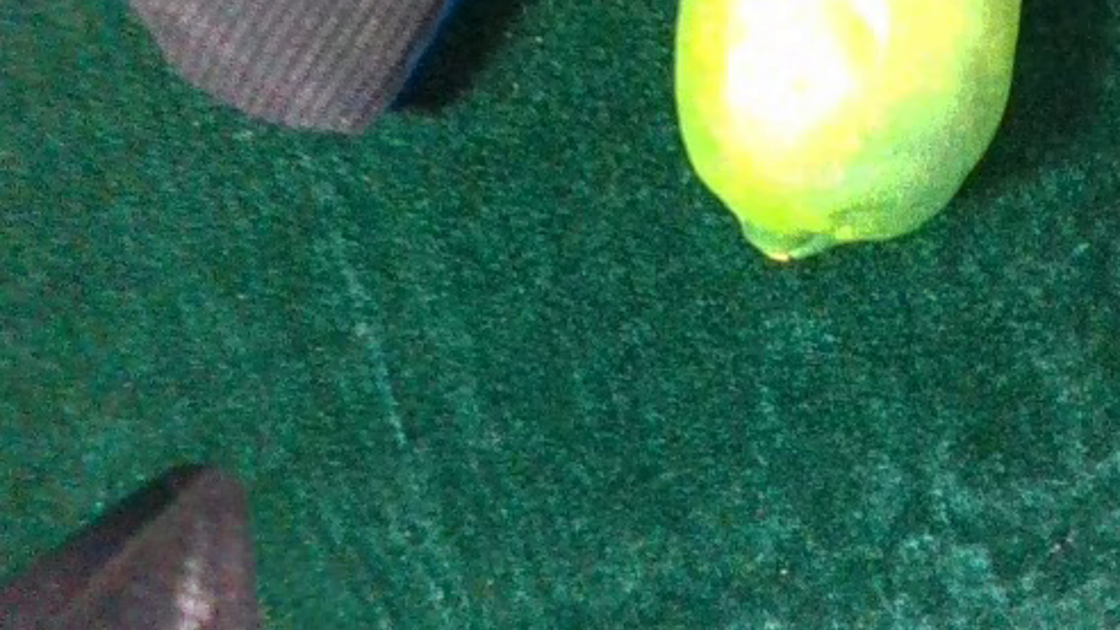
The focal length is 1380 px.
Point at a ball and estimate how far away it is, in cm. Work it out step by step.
Position in the image: (847, 17)
Edges: (677, 22), (1018, 22)
Size in the image = 1018 − 677 = 341 px
Real size ≈ 6.1 cm
Distance = focal length × real size / size in the image = 1380 × 6.1 / 341 = 24.7 cm
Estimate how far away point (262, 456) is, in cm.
31.6
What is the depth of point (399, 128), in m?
0.299
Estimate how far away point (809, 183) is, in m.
0.241
